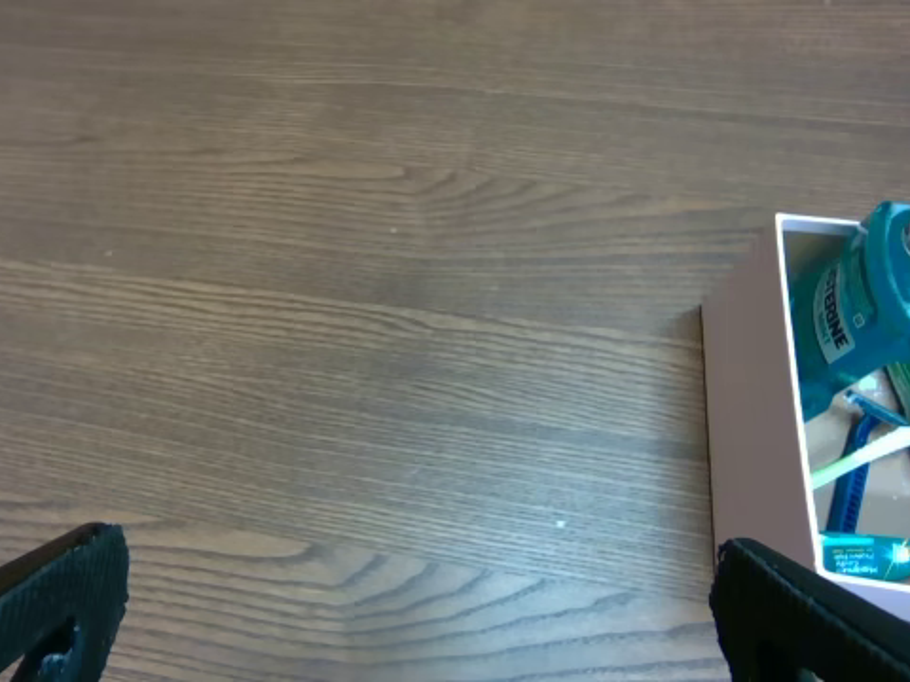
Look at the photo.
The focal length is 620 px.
From the lens, the bottle is about 28.0 cm away.
Seen from the wrist camera, the bottle is offset from the fingertips by 21.1 cm right.
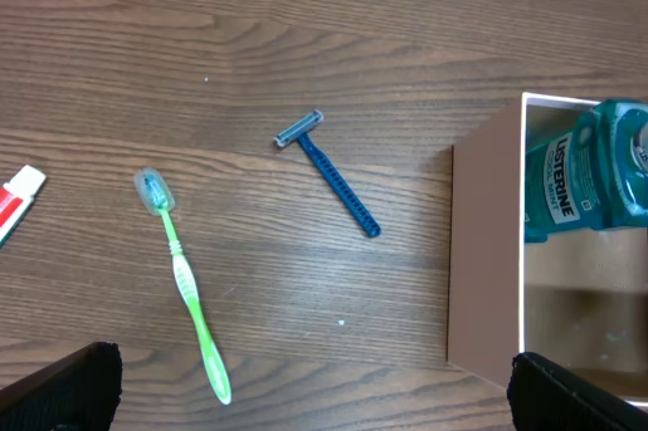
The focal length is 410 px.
From the lens, the green plastic toothbrush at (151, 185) is about 30.5 cm away.
Seen from the wrist camera, the green plastic toothbrush is offset from the fingertips by 12.0 cm left.
